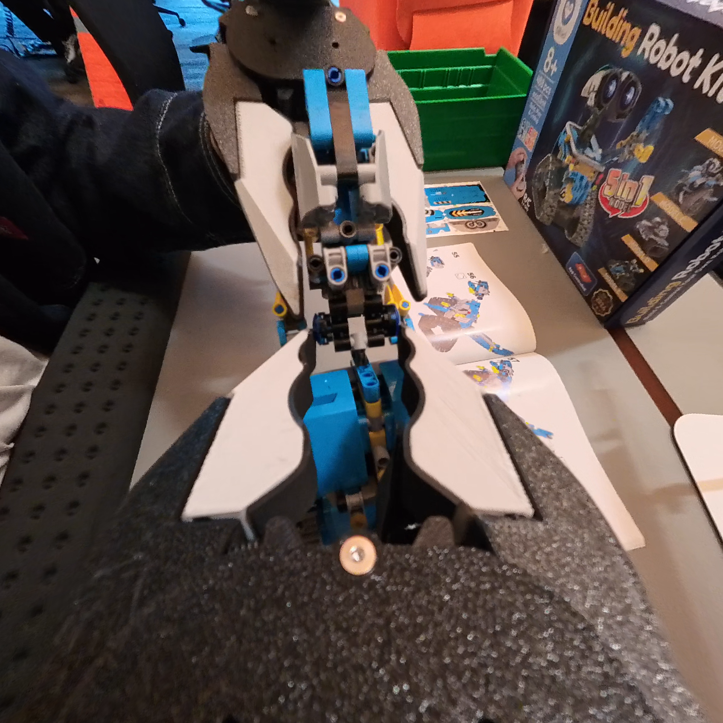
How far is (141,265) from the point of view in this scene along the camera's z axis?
36.9cm

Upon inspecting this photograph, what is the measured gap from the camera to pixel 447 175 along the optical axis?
51.7cm

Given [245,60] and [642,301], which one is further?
[642,301]

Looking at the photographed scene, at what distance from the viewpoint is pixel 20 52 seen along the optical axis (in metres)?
2.636

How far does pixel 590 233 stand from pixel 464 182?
238mm

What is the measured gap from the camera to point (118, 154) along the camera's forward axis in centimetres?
26.7

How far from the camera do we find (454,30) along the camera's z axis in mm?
531

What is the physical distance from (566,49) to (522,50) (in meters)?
0.582

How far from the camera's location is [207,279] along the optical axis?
38.7 centimetres

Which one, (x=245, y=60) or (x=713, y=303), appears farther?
(x=713, y=303)

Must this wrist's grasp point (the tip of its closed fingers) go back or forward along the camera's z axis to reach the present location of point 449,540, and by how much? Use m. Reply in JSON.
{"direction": "back", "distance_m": 0.095}

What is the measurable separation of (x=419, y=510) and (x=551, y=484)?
3.0 cm

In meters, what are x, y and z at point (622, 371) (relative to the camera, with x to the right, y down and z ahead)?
(0.276, 0.010, 0.320)

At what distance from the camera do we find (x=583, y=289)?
0.371 meters

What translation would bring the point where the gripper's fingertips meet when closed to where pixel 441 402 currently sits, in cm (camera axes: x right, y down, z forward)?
(2.5, 2.7, -6.2)

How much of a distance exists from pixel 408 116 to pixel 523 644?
0.652 ft

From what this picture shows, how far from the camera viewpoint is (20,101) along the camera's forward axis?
0.261 meters

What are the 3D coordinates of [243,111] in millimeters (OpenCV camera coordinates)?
(-54, -114, 138)

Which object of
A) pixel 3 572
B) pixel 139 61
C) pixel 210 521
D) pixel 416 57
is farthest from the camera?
pixel 139 61

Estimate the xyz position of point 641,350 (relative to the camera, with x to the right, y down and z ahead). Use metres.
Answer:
(0.307, -0.012, 0.334)

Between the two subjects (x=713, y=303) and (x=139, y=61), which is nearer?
(x=713, y=303)

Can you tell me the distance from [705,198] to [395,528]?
0.330 m

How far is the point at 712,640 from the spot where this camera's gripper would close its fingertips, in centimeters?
32.5

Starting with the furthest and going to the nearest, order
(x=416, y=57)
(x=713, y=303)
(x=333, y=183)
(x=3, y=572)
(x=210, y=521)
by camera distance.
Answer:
(x=416, y=57) → (x=713, y=303) → (x=3, y=572) → (x=333, y=183) → (x=210, y=521)

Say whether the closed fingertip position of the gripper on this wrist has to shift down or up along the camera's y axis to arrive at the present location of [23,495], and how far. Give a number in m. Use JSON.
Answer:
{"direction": "down", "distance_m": 0.119}

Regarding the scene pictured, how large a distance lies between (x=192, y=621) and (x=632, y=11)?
47.7cm

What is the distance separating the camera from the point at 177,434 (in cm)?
28.3
